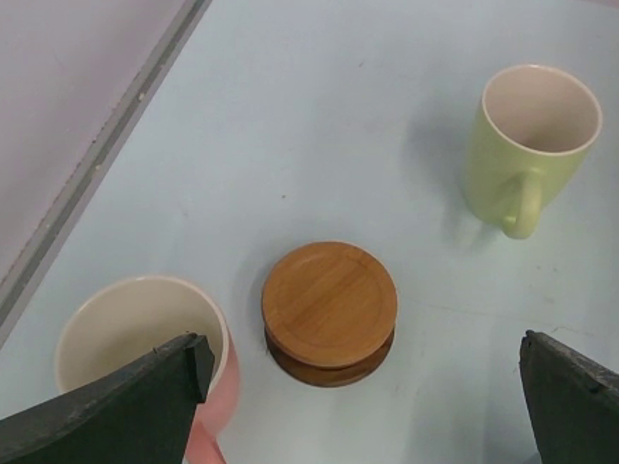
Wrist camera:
**If I pad the canvas so the pink mug ends up centred, which side needs the extra padding, right or left?**
left

**Which side edge of the image is the pink mug not close to, right or left?**
right

